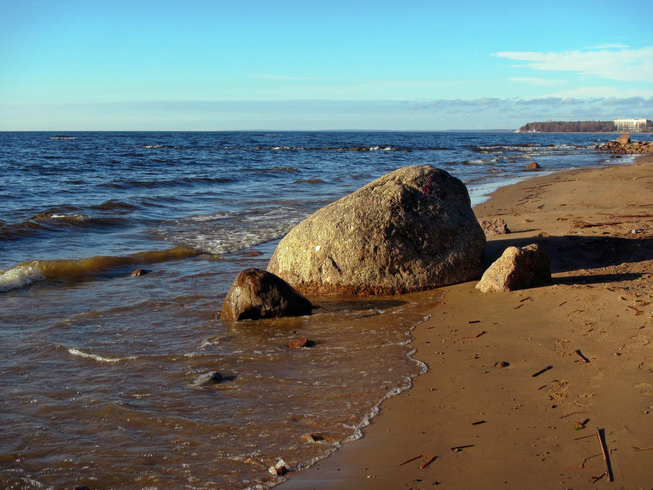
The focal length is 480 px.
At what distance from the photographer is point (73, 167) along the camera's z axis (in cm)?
2578

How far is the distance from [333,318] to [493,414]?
8.17 feet

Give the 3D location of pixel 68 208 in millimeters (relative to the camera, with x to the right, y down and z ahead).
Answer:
(-7028, -993, 13094)

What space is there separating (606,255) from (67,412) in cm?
622

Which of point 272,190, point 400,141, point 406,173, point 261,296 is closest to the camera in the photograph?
point 261,296

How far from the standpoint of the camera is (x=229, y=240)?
9.91 metres

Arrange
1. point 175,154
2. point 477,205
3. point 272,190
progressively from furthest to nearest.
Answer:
point 175,154
point 272,190
point 477,205

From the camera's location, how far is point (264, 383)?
3879 millimetres

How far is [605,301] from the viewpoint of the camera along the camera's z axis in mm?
4660

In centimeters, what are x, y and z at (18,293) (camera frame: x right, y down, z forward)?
(-430, 67, 672)

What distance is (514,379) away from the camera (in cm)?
359

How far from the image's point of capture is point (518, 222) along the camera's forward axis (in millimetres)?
9234

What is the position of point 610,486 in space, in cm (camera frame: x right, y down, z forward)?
(140, 119, 237)

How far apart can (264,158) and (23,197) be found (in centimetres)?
2189

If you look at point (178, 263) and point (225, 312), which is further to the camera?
point (178, 263)

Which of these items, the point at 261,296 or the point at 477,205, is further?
the point at 477,205

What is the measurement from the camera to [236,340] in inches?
193

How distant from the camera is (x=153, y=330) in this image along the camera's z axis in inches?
204

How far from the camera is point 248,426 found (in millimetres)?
3258

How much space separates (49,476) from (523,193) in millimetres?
13788

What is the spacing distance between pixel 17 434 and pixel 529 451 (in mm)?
3259

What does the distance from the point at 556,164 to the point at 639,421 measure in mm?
27202

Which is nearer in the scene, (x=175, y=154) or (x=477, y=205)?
(x=477, y=205)
